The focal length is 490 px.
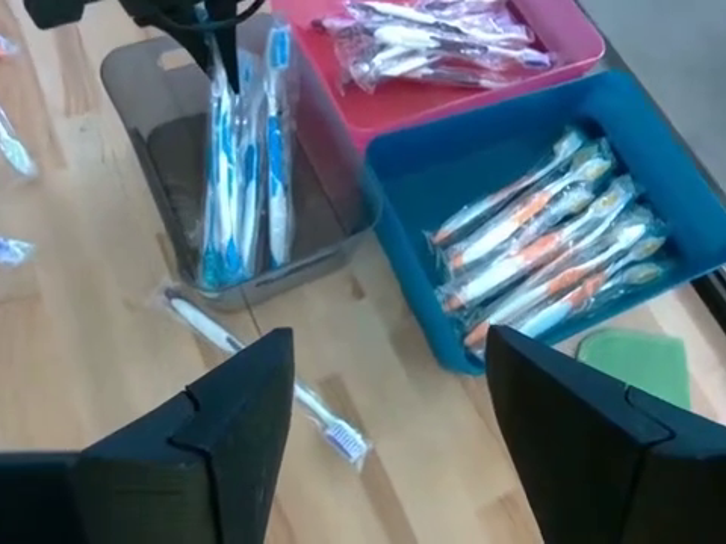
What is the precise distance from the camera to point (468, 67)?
0.459m

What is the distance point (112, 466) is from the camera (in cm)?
4.1

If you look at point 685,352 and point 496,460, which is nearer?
point 496,460

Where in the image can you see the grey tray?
(325, 241)

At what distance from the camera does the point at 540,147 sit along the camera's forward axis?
45.5 centimetres

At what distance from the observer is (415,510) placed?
1.114 ft

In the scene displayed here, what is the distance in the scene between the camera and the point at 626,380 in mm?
394

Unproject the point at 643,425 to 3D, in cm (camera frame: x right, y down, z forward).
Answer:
(3.6, 2.0, 6.3)

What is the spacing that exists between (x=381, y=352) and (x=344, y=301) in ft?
0.160

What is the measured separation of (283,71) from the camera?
360 millimetres

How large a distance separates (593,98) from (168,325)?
0.407m

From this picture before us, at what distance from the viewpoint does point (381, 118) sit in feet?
1.454

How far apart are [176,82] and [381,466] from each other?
12.99 inches

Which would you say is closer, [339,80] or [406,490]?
[406,490]

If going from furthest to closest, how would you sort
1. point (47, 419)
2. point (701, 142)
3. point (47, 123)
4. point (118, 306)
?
point (701, 142) → point (47, 123) → point (118, 306) → point (47, 419)

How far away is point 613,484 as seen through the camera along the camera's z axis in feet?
0.209

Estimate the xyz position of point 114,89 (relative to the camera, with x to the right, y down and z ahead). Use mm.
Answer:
(-174, -127, 339)

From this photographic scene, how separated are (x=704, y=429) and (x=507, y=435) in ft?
0.128
